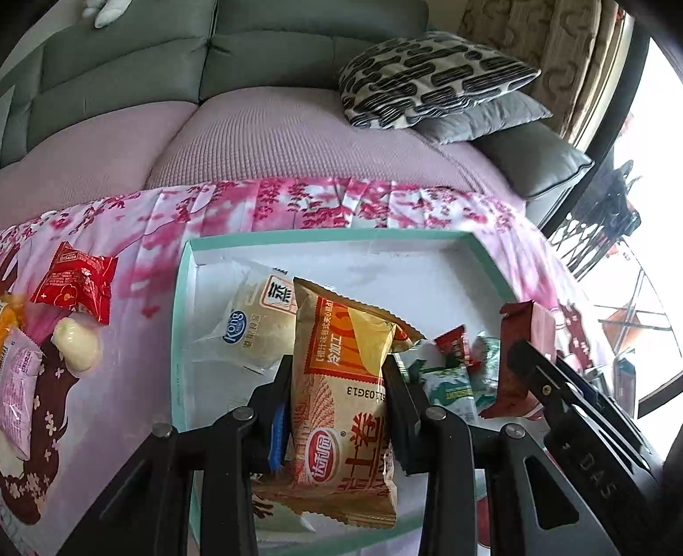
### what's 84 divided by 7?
12

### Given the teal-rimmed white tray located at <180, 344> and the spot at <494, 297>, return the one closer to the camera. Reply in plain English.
Comparing how far the teal-rimmed white tray located at <180, 344> and the spot at <494, 297> are from the camera, the nearer is the teal-rimmed white tray located at <180, 344>.

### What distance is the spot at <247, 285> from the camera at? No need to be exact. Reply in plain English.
The range from the camera to the spot at <247, 285> is 15 centimetres.

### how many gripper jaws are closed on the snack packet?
Two jaws are holding it, one on each side.

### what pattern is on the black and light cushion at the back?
It has rows of dark oval shapes on a light background.

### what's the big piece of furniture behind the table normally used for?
sitting or lounging

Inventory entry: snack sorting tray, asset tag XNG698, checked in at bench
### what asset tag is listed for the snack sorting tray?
XNG698

